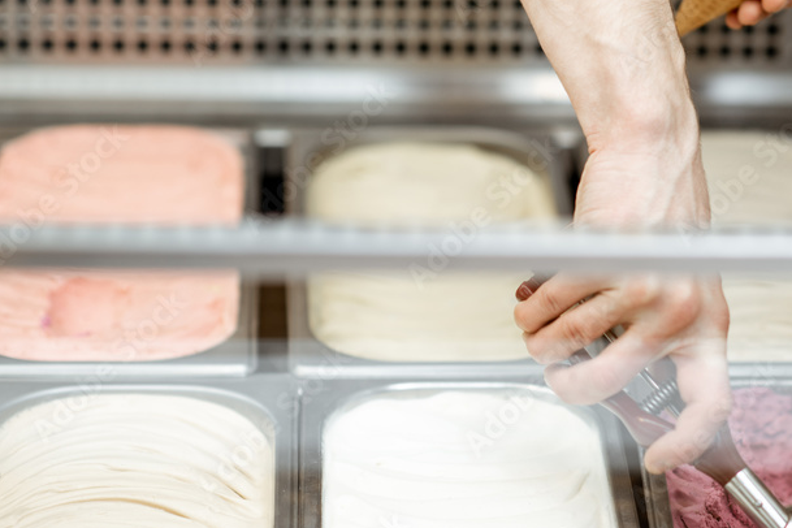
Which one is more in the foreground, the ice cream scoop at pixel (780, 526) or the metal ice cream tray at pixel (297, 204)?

The closer one is the ice cream scoop.

